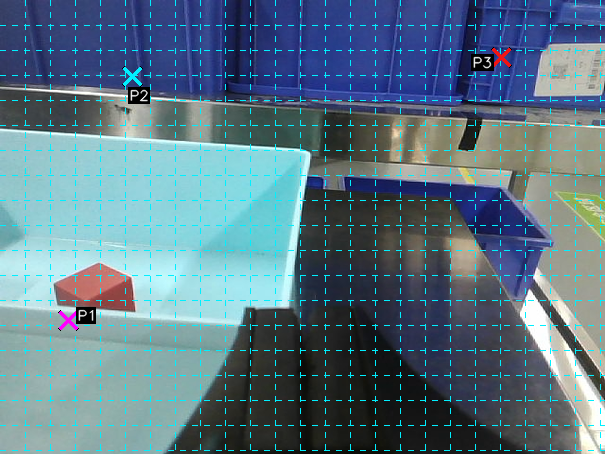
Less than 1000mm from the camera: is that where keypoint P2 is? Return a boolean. true
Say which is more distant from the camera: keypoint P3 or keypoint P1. keypoint P3
